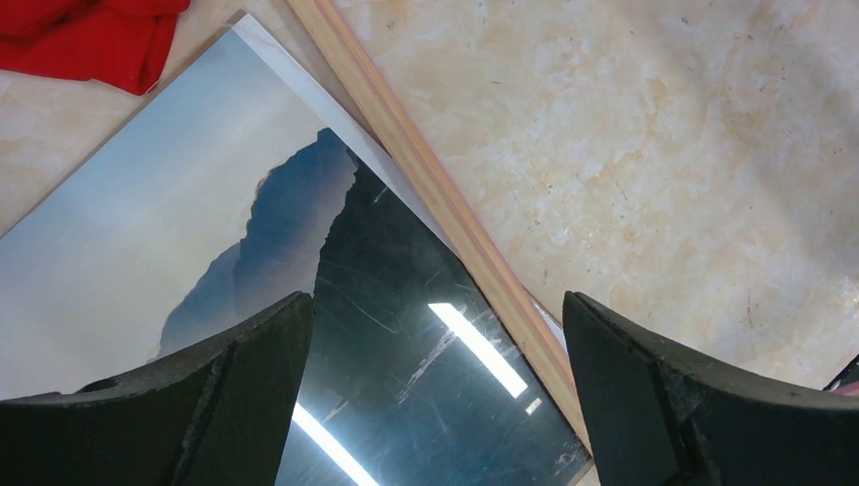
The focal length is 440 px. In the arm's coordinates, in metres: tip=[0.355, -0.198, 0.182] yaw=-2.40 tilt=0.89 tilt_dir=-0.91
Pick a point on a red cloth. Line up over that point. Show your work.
Red cloth: pixel (70, 39)
Spot straight below the gripper: (415, 274)
Gap right in the picture ≈ -0.206 m
Gap up in the picture ≈ 0.141 m
Picture right, in the arm's axes = (cos(yaw), sin(yaw)) = (cos(-2.40), sin(-2.40)) = (-0.737, -0.675)
Picture up, in the arm's axes = (-sin(yaw), cos(yaw)) = (0.675, -0.737)
Move = gap right × picture right + gap up × picture up = -0.206 × (-0.737, -0.675) + 0.141 × (0.675, -0.737) = (0.247, 0.035) m
Target = tip + move = (0.355, -0.198) + (0.247, 0.035) = (0.602, -0.163) m
Distance to move = √(0.247² + 0.035²) = 0.249 m
Already lined up (within 0.02 m)? 0.249 ≥ 0.02, so no
